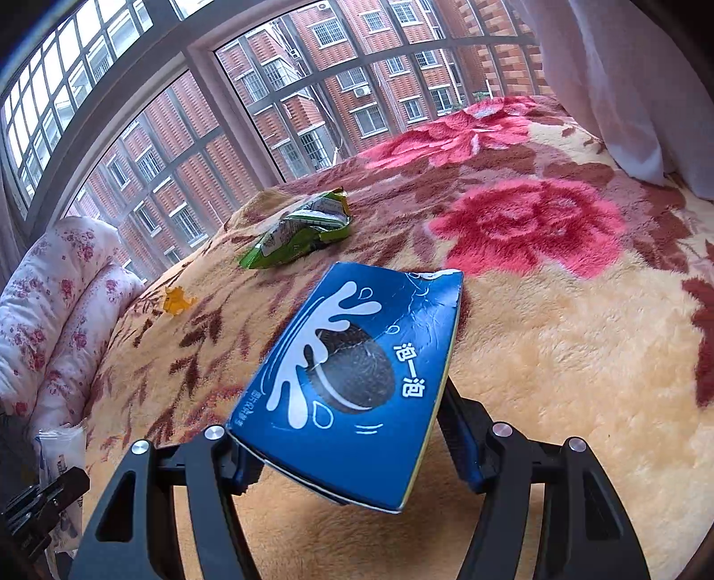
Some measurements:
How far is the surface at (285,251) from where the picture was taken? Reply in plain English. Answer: Relative to the camera, the surface at (285,251) sits at a depth of 0.300 m.
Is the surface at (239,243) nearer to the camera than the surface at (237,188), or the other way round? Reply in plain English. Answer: Looking at the surface at (237,188) and the surface at (239,243), the camera sits closer to the surface at (239,243).
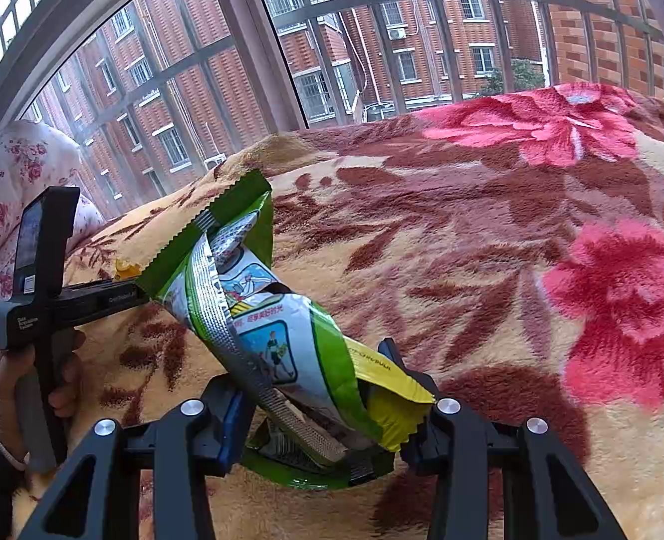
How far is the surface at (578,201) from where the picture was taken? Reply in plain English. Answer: Relative to the camera, the surface at (578,201) sits at a depth of 0.193 m.
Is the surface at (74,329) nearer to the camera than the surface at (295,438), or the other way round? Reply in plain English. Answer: Looking at the surface at (295,438) and the surface at (74,329), the camera sits closer to the surface at (295,438).
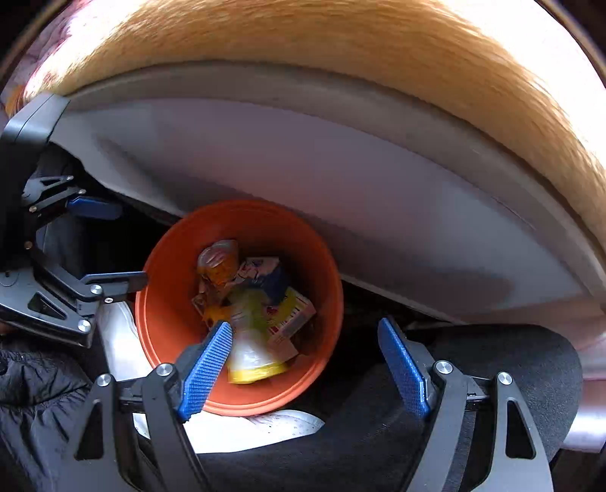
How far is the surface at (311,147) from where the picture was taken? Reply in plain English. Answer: Relative to the camera, the surface at (311,147) sits at a depth of 0.152 m.
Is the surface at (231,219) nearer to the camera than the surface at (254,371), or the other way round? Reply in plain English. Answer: Looking at the surface at (254,371) and the surface at (231,219), the camera sits closer to the surface at (254,371).
